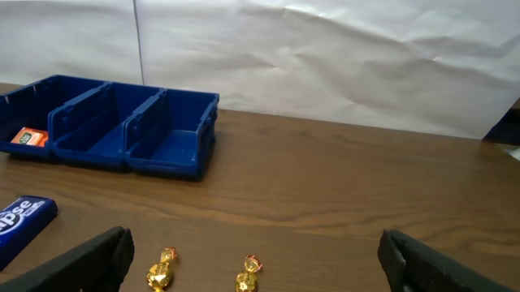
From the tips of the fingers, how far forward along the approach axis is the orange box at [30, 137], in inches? 10.6 inches.
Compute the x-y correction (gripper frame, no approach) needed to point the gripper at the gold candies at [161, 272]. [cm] Left 9.3 centimetres and down 14.6 centimetres.
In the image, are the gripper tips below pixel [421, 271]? No.
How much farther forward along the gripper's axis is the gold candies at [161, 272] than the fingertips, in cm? 8.8 centimetres.
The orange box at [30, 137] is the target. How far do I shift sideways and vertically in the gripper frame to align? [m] Left 0.340 metres and down 0.095 metres.
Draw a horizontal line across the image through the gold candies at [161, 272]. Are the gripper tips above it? Yes.
